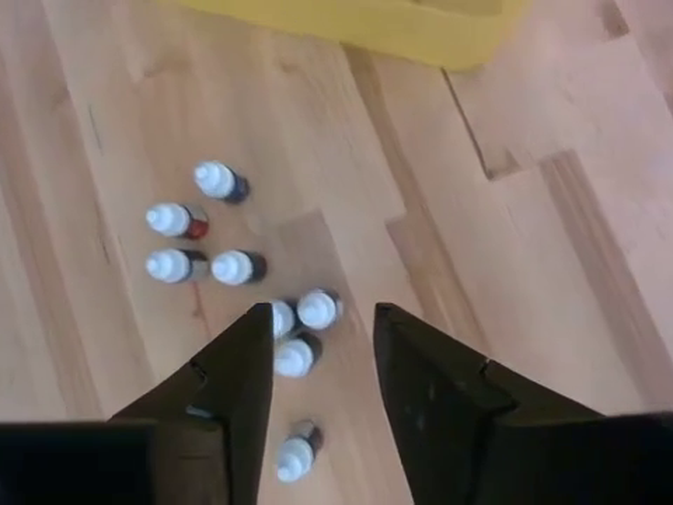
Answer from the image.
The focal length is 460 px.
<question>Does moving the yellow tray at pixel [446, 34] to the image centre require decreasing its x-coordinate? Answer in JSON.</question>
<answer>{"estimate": "yes"}</answer>
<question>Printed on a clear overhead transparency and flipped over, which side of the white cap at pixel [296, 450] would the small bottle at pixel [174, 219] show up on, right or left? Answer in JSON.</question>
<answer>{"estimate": "right"}</answer>
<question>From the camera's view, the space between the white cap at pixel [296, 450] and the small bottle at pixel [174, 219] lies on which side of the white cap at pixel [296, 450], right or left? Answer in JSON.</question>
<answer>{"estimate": "left"}</answer>
